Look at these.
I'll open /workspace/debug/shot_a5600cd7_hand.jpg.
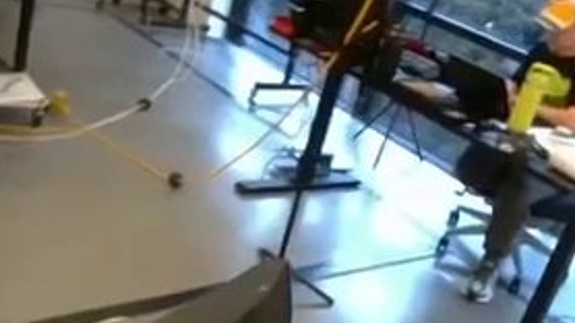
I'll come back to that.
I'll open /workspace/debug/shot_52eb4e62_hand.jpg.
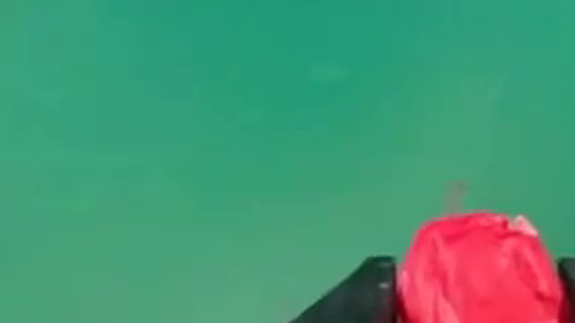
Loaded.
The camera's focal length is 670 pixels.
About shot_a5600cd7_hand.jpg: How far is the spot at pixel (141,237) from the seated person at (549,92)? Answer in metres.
Approx. 1.63 metres
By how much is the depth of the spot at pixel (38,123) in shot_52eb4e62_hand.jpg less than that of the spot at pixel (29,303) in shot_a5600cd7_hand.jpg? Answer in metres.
1.89 metres
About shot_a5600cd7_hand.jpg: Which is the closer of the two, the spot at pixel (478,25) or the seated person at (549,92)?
The seated person at (549,92)
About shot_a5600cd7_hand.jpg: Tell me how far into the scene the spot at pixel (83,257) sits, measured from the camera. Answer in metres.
Approx. 2.31 metres
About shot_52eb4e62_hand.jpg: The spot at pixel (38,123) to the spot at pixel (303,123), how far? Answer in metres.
Approx. 0.06 metres
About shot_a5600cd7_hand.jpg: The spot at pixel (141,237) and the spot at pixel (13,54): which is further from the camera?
The spot at pixel (13,54)
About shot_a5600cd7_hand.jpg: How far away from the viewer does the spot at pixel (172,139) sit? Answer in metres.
Approx. 3.41 metres
